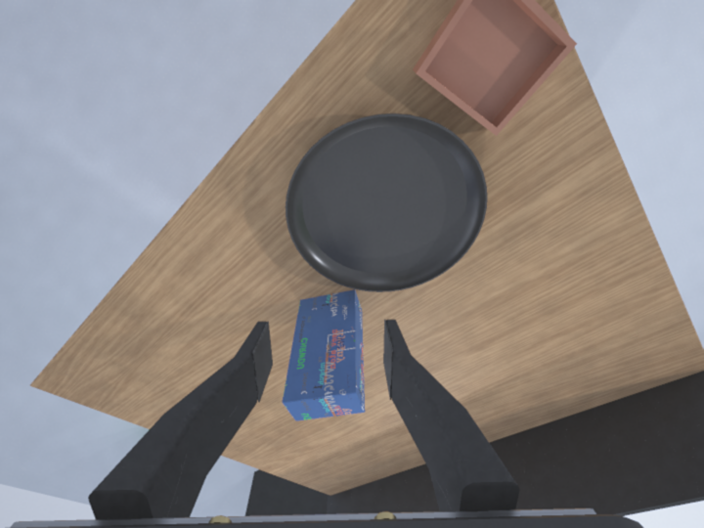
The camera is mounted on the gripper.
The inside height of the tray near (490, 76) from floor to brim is 0.6 inches.
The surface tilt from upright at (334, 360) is 0 deg.
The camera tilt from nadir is 38 deg.
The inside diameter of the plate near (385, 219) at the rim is 7.9 inches.
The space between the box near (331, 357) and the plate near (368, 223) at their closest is 0.8 inches.
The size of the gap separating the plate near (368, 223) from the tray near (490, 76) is 0.7 inches.
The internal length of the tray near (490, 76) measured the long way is 3.2 inches.
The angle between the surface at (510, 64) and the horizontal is 0 deg.
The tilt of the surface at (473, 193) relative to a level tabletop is 40 deg.
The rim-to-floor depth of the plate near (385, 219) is 0.7 inches.
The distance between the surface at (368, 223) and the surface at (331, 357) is 5.9 inches.
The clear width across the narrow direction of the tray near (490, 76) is 2.8 inches.
